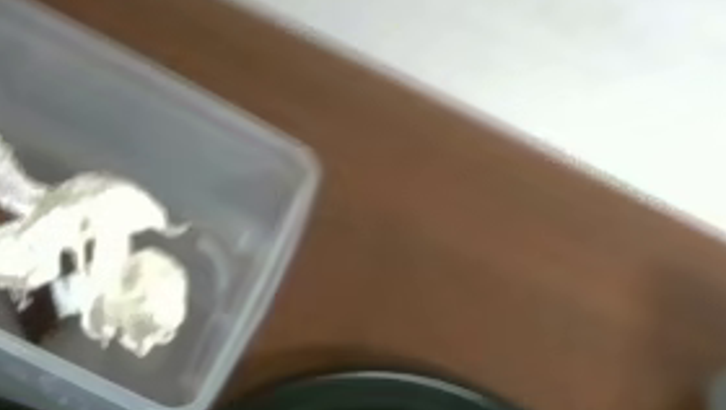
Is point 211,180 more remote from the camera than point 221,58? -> Nope
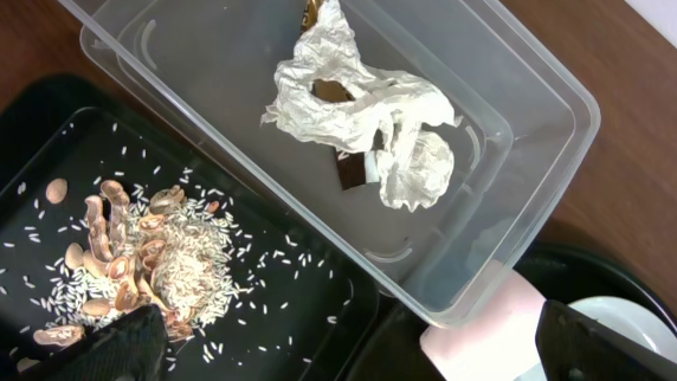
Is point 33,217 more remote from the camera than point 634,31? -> Nope
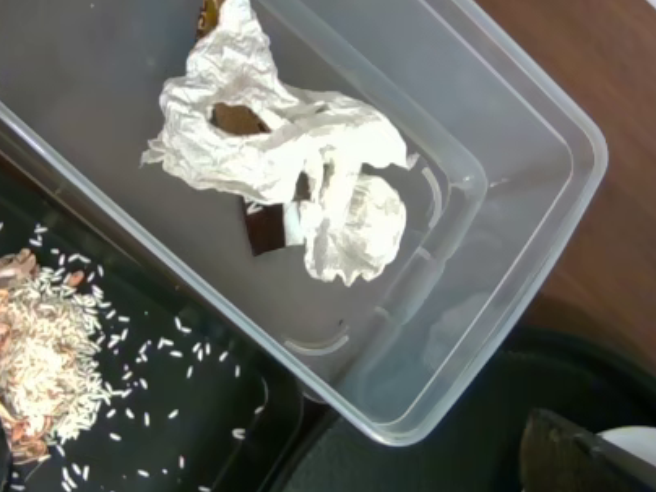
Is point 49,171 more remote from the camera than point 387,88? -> Nope
